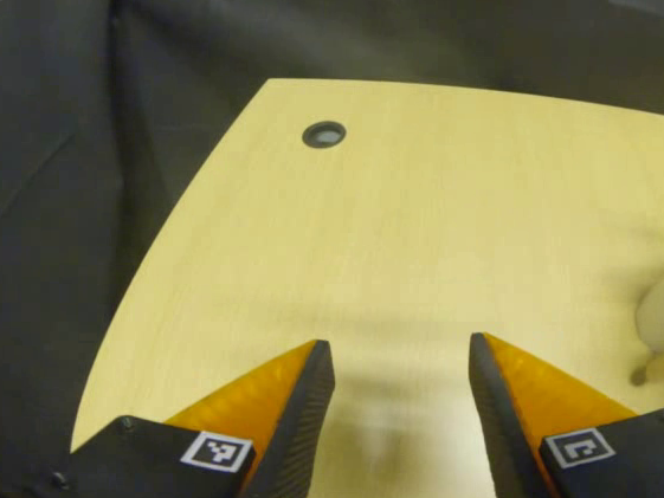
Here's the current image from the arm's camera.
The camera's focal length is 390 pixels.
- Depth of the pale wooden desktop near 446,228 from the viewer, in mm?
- 359 mm.
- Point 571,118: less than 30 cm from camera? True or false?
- False.
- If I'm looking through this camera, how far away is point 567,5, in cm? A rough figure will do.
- 35 cm.
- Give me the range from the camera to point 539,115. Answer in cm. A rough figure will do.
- 45 cm.
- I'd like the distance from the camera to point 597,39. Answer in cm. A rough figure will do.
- 37 cm.
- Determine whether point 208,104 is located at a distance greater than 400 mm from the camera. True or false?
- True.
